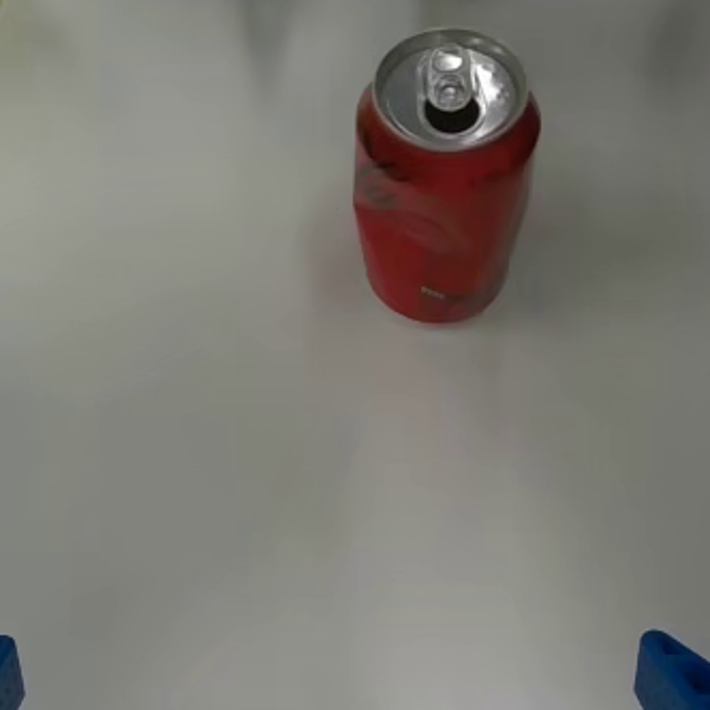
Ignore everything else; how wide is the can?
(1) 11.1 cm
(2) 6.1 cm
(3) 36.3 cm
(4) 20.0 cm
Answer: (2) 6.1 cm
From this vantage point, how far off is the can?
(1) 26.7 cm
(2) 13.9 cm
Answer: (1) 26.7 cm
